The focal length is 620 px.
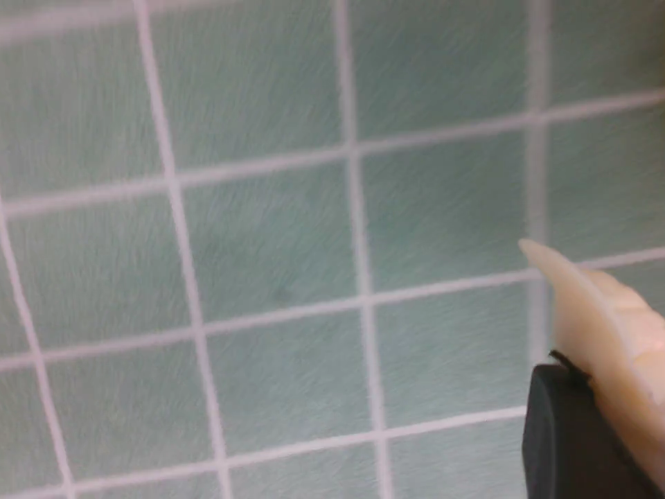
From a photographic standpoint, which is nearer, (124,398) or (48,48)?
(48,48)

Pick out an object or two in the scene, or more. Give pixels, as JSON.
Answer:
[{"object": "cream dumpling", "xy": [615, 333]}]

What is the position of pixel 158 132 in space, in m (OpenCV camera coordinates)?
(-0.044, -0.030, 0.162)

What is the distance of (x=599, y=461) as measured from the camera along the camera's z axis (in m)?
0.08

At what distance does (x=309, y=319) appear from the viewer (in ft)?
0.57

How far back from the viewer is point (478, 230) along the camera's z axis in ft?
0.54

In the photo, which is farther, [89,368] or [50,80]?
[89,368]

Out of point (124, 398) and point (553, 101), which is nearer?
point (553, 101)

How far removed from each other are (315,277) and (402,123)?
47mm

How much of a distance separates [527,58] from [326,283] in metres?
0.08

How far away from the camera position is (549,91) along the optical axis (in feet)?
0.50

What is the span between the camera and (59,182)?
16.8 cm

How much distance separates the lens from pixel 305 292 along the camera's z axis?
172 millimetres

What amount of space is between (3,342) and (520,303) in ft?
0.47

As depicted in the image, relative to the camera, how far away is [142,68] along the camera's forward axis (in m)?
0.16

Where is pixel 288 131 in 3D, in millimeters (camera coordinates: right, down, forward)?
(-11, -30, 160)

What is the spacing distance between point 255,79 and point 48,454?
124mm

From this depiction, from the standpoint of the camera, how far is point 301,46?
15.4cm
